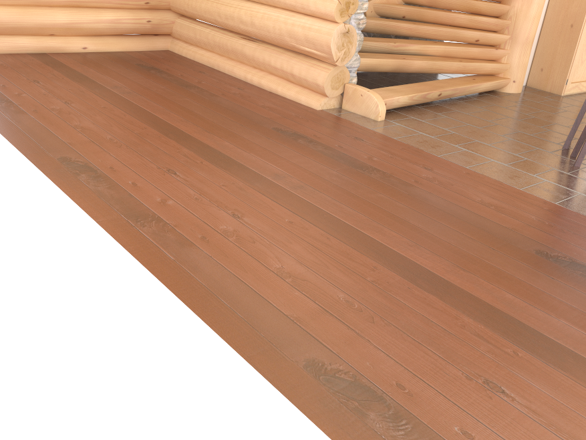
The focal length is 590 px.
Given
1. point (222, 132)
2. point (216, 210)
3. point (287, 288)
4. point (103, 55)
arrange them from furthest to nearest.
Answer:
1. point (103, 55)
2. point (222, 132)
3. point (216, 210)
4. point (287, 288)

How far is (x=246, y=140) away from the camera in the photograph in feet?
16.5

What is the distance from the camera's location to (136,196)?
12.4 ft

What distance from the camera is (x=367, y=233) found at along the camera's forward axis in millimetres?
3659

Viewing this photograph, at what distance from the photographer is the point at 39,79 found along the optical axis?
6.07 m

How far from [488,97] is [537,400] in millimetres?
5991

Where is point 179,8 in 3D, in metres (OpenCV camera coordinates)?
(-1.50, -2.79, 7.82)

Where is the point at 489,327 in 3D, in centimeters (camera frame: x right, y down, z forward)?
(96, 52, 287)

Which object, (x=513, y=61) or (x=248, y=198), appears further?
(x=513, y=61)

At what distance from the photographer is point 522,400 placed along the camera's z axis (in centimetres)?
241

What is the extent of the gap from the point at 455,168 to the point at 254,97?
2.44 metres

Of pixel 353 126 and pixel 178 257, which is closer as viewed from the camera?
pixel 178 257

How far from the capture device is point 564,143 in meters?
6.06

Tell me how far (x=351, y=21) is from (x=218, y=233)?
3517mm

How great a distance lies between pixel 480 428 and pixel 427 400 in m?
0.22

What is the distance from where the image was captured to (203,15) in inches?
293

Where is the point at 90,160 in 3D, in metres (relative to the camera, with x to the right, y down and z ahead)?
(-1.44, -0.42, 4.25)

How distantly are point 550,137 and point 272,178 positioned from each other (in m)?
3.49

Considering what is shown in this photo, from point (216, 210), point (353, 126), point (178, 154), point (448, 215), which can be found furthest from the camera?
point (353, 126)

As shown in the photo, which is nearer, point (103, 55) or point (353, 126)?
point (353, 126)

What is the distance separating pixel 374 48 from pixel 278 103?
173cm

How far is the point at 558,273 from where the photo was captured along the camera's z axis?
345cm

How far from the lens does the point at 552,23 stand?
8254mm
